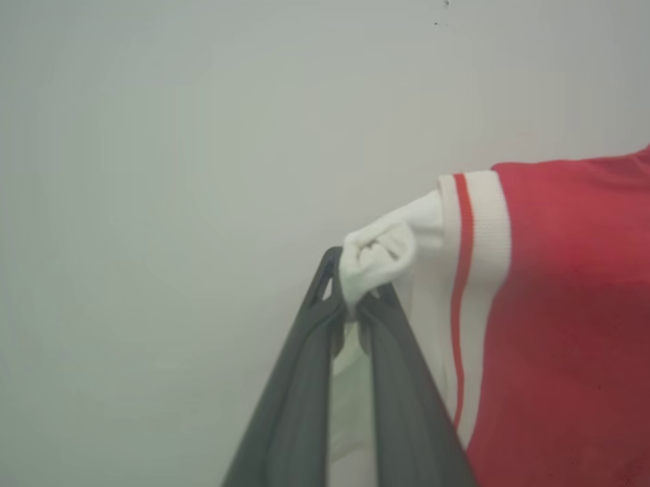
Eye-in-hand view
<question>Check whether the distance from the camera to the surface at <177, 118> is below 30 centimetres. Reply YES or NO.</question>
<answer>YES</answer>
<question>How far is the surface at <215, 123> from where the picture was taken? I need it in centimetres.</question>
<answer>22.8</answer>
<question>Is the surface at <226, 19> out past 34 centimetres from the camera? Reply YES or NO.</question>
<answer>NO</answer>
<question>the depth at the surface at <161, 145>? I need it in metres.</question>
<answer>0.230</answer>
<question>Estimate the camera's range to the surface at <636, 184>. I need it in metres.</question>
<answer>0.185</answer>
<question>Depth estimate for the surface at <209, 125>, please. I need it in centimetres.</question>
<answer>22.8</answer>
